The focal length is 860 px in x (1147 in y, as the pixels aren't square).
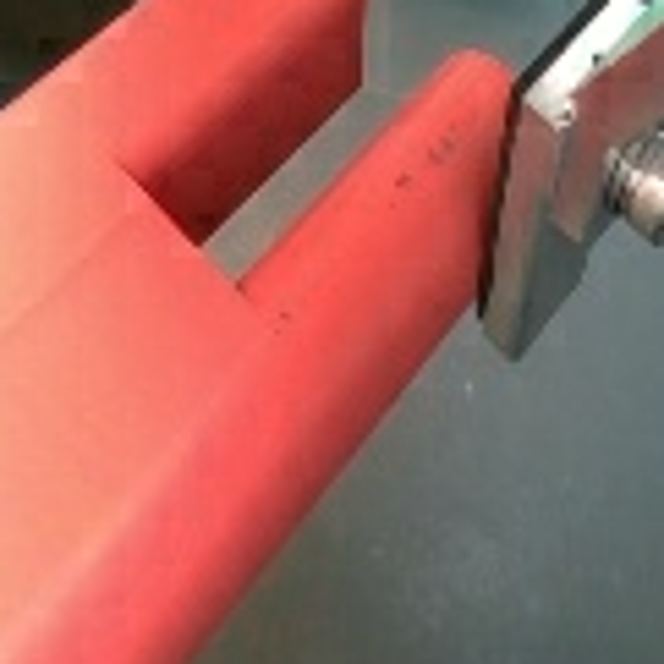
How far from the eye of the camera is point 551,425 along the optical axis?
0.23m

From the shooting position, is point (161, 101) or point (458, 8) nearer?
point (161, 101)

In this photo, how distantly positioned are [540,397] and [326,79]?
10.7cm

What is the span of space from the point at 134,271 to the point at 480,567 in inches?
4.94

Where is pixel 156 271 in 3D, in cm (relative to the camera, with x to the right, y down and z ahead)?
(-2.4, -0.6, 11.8)

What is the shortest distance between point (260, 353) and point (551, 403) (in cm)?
13.8

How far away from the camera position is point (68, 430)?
0.10 metres

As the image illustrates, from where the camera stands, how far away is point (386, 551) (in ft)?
0.71

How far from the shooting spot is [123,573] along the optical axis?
0.10m

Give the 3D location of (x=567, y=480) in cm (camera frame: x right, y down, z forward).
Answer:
(6.1, 2.9, 22.2)

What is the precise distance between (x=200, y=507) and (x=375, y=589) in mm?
114

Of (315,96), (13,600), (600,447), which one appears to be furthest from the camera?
(600,447)

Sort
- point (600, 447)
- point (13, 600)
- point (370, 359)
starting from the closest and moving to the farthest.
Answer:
point (13, 600), point (370, 359), point (600, 447)

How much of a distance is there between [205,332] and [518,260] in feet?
0.16

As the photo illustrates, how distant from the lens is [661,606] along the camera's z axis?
0.21 m

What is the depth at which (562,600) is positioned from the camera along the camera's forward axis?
20.9 centimetres

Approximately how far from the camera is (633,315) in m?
0.24

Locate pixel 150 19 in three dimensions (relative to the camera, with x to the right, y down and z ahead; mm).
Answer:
(-30, -39, 141)

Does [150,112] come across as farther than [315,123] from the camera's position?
No

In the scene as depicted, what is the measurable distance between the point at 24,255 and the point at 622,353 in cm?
17.3

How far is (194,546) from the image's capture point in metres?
0.10

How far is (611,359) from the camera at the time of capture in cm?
23.8
